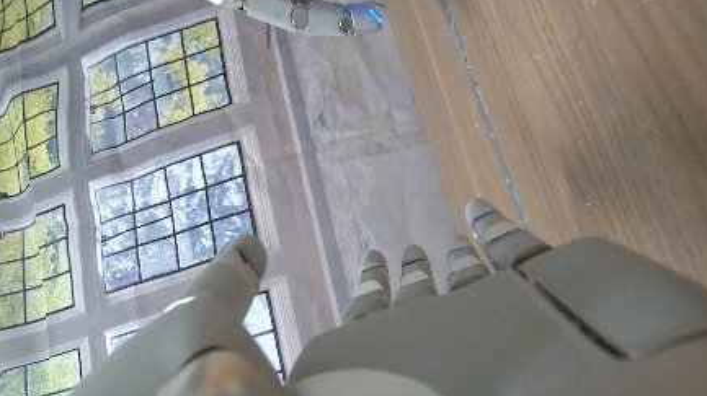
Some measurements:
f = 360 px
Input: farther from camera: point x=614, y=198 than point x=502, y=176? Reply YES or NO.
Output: NO
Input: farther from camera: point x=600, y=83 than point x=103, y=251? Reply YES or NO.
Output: NO
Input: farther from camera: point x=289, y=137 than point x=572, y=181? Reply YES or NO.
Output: YES
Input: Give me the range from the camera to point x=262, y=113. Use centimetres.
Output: 61.1 centimeters
